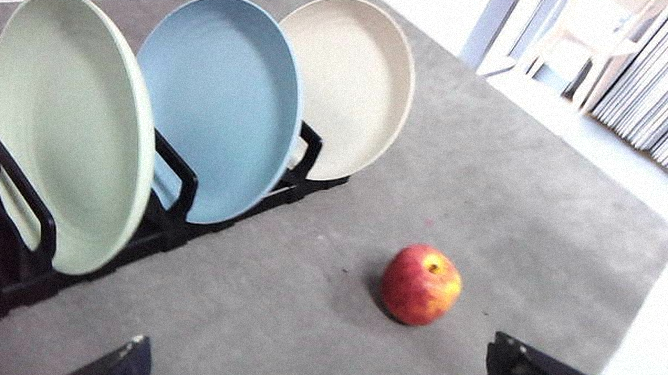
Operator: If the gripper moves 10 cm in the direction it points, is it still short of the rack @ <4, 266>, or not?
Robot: yep
